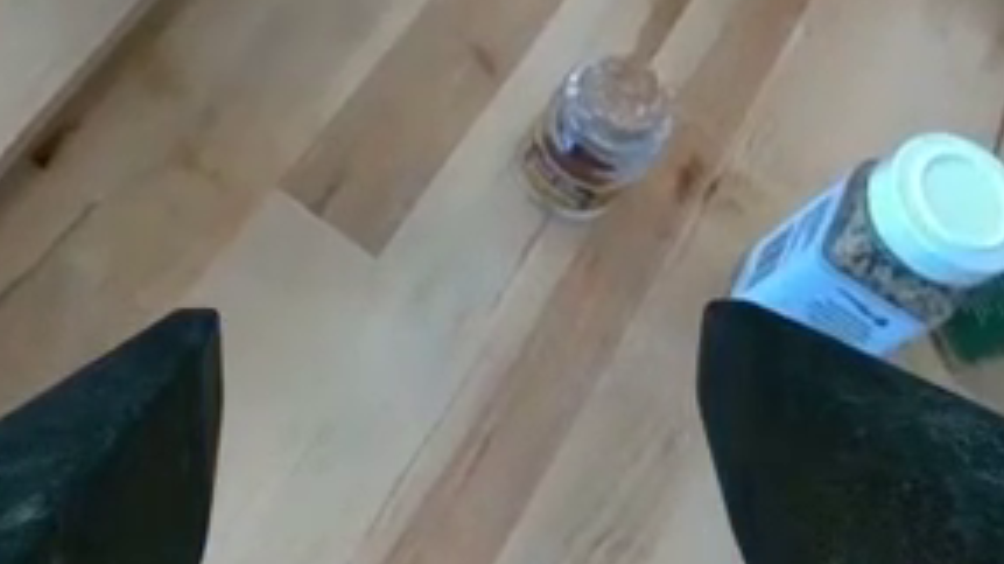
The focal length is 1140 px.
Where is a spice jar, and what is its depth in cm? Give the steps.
Pixel: (911, 229)
Edge pixels: (837, 188), (941, 320)
Span in the image = √((941 - 837)² + (320 - 188)²) = 168 px
True span ≈ 4.9 cm
Depth = focal length · true span / span in the image = 1140 · 4.9 / 168 = 33.2 cm
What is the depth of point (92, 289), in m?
0.376
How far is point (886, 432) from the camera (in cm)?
7.6
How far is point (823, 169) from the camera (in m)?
0.458
